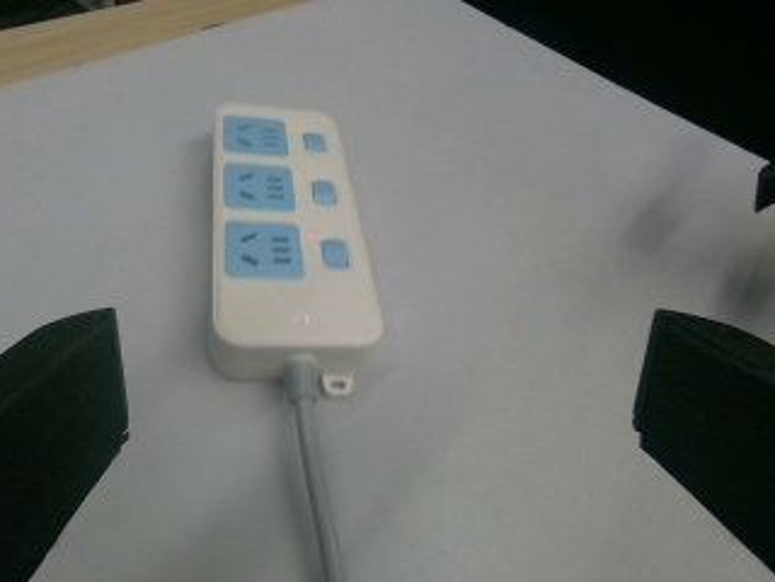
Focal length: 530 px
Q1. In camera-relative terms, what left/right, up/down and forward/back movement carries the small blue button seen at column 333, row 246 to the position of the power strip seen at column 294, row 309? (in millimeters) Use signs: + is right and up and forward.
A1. [-16, -29, -27]

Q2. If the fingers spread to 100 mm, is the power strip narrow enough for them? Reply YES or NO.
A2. YES.

